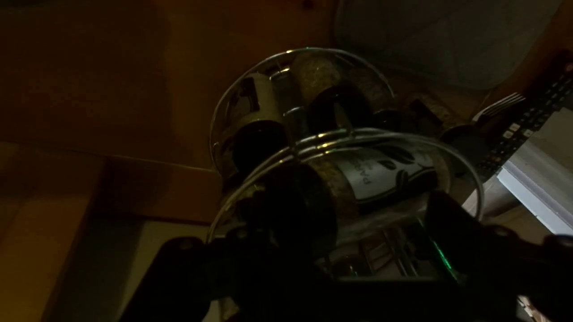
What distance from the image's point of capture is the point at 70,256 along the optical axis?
25.3cm

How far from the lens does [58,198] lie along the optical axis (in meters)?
0.278

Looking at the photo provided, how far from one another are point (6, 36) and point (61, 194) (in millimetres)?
130

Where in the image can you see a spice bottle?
(385, 175)

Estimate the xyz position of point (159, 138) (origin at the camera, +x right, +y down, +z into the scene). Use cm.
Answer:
(-12.9, -2.5, 32.8)

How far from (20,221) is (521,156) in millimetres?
1579

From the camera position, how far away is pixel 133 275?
1.169 ft

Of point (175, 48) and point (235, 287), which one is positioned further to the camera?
point (175, 48)

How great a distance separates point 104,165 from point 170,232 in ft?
0.398

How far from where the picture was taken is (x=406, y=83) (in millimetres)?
331

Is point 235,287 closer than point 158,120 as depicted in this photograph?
Yes

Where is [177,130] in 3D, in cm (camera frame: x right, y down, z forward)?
(-11.0, -3.3, 32.6)

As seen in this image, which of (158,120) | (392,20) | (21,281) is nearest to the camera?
(21,281)

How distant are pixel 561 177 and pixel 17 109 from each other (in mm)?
1523

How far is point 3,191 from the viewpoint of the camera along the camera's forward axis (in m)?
0.265

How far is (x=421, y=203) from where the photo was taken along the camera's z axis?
0.174 meters

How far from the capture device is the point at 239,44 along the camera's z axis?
285mm

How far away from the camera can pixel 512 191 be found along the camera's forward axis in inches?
58.88
